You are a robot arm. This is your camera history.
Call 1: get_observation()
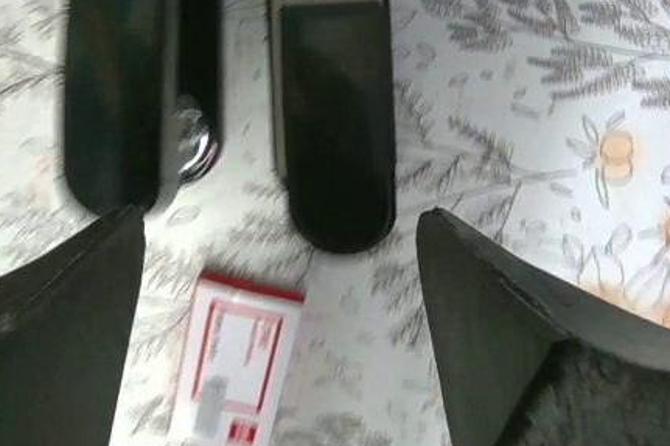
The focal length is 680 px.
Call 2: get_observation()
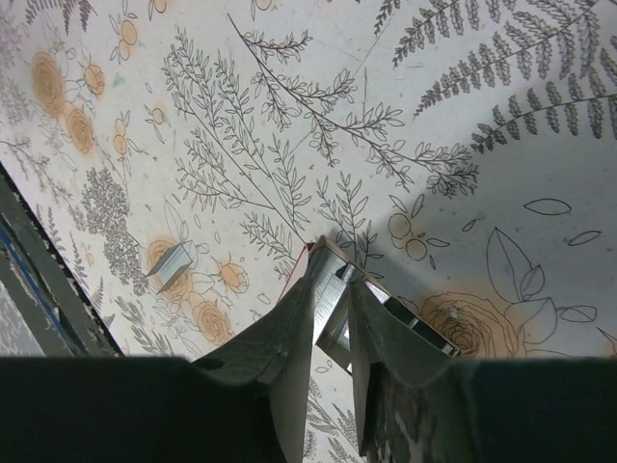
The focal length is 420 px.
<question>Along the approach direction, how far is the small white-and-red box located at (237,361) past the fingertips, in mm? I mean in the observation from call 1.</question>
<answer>14 mm</answer>
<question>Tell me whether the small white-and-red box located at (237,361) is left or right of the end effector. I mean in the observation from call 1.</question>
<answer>left</answer>
